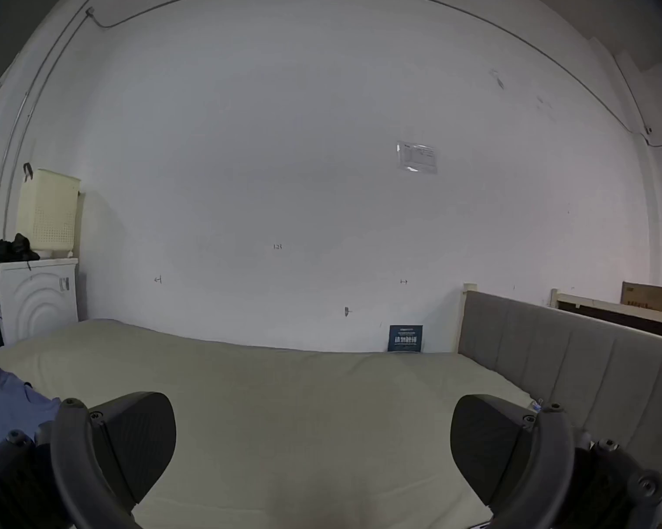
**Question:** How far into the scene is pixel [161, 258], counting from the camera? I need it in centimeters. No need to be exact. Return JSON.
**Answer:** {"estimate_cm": 107}

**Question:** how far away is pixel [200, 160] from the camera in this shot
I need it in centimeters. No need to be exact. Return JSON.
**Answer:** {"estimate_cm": 107}

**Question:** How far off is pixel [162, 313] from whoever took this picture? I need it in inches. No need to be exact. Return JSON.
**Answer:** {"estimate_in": 42}

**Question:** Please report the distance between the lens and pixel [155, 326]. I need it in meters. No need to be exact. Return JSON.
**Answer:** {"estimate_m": 1.07}

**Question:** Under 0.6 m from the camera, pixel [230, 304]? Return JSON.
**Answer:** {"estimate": false}

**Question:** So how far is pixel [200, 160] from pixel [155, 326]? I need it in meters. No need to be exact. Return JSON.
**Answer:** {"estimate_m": 0.91}

